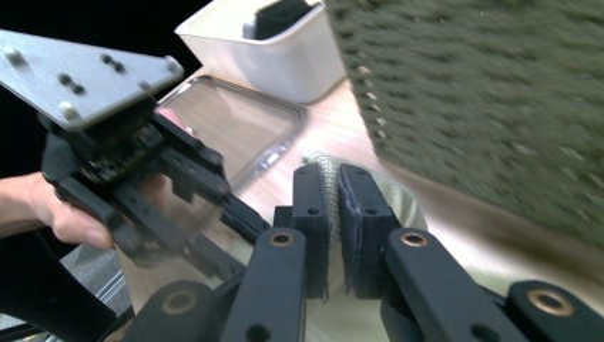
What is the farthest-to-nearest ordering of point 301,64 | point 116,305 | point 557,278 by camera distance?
point 116,305, point 301,64, point 557,278

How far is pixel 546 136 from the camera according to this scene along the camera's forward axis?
117 mm

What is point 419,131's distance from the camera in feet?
0.56

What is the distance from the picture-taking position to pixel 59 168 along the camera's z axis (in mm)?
168

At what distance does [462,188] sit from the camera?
175 mm

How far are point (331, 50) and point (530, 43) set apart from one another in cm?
20.4

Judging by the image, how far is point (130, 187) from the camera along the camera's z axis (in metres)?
0.18

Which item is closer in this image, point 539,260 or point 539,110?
point 539,110

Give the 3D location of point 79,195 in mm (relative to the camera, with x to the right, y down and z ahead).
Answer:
(-119, 14, 165)

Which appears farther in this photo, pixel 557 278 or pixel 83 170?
pixel 83 170

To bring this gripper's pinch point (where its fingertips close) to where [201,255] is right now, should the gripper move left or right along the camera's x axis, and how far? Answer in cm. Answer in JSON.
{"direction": "left", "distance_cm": 6.4}

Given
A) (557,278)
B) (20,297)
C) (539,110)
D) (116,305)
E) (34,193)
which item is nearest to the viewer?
(539,110)

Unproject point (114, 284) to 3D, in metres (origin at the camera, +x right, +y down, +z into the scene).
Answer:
(-0.740, 0.454, 1.217)

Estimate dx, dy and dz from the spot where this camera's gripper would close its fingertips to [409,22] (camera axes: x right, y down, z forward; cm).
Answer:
(3.6, -6.7, 1.4)

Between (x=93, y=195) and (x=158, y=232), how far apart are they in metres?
0.04

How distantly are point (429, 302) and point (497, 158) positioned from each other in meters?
0.12

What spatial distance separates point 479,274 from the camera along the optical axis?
0.15 metres

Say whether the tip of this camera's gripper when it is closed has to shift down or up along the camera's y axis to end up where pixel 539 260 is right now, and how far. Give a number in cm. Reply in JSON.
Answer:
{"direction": "down", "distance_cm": 3.5}

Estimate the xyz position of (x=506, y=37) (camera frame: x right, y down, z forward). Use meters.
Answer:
(0.069, -0.045, 0.103)

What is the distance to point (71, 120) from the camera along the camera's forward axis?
0.432 feet

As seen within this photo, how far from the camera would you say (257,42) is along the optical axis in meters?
0.27

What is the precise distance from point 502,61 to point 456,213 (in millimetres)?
90

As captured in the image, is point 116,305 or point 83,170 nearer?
point 83,170

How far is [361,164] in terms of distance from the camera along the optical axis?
0.23 meters

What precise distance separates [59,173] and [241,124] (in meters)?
0.19

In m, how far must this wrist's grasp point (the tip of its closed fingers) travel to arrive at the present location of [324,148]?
0.15

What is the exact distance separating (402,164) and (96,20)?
97.2 cm
